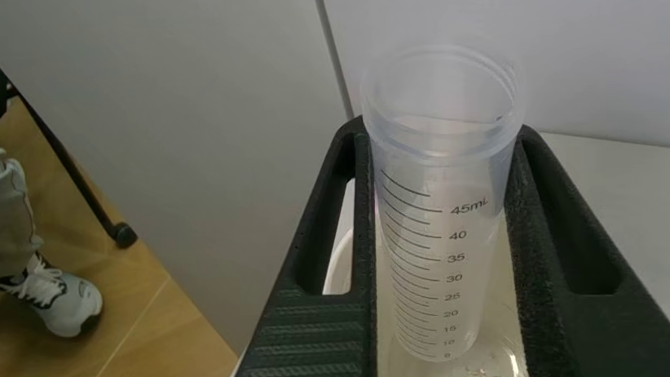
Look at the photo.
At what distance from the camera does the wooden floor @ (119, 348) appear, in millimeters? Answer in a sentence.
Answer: From the viewpoint of this photo, the wooden floor @ (119, 348) is 1270mm away.
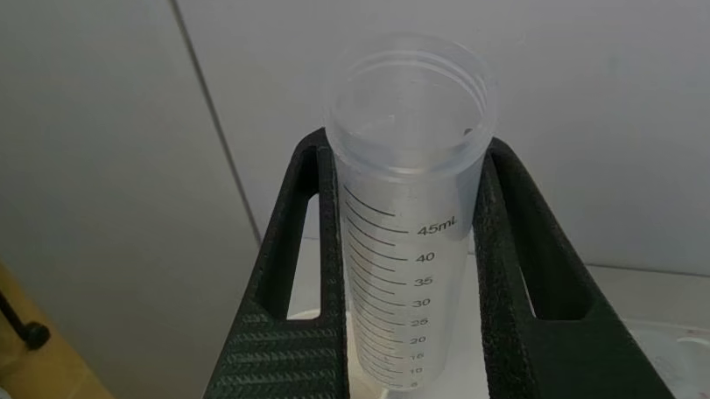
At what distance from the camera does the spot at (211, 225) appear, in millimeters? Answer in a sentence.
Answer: From the viewpoint of this photo, the spot at (211, 225) is 557mm away.
